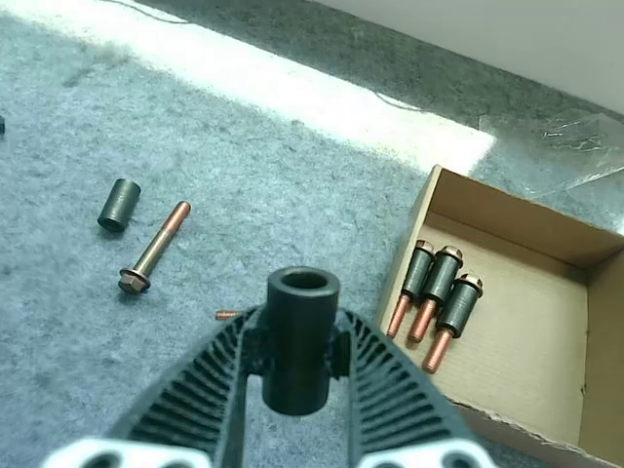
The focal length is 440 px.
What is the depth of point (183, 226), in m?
0.316
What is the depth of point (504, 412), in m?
0.279
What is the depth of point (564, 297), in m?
0.328
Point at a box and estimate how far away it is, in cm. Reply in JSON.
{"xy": [531, 327], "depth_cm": 31.3}
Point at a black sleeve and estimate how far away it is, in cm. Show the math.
Location: (303, 362)
Edges: (287, 415), (303, 266)
Span in pixels = sqrt((303 - 287)^2 + (415 - 266)^2) = 150 px
Real span: about 4.0 cm
Distance from the camera = focal length * real span / span in pixels = 440 * 4.0 / 150 = 11.7 cm
